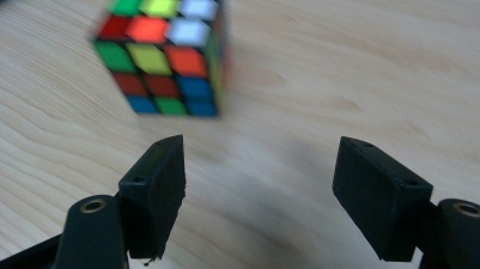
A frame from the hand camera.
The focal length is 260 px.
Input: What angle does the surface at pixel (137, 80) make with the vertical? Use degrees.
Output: 1°.
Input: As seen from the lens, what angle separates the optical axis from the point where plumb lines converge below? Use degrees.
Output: 32°.
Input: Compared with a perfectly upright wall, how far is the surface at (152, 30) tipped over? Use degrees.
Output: 89°.
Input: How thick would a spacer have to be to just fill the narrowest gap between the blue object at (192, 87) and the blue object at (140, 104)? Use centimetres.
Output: 2 cm.
